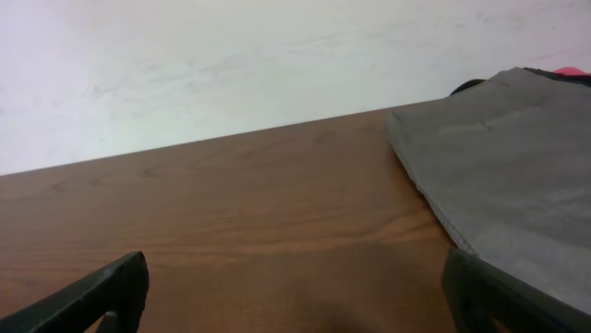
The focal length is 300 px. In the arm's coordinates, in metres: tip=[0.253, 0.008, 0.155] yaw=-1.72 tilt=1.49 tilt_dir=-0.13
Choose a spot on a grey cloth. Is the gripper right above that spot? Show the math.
Grey cloth: pixel (491, 146)
Spot straight below the gripper: below the picture
Gap right in the picture ≈ 0.216 m
Gap up in the picture ≈ 0.260 m
Picture right, in the arm's axes = (cos(yaw), sin(yaw)) = (cos(-1.72), sin(-1.72)) = (-0.149, -0.989)
Picture up, in the arm's axes = (-sin(yaw), cos(yaw)) = (0.989, -0.149)
Move = gap right × picture right + gap up × picture up = 0.216 × (-0.149, -0.989) + 0.260 × (0.989, -0.149) = (0.225, -0.252) m
New position = tip + move = (0.253, 0.008) + (0.225, -0.252) = (0.478, -0.244) m
Length of the move = √(0.225² + (-0.252)²) = 0.338 m
Lined up (within 0.02 m)? 0.338 ≥ 0.02, so no
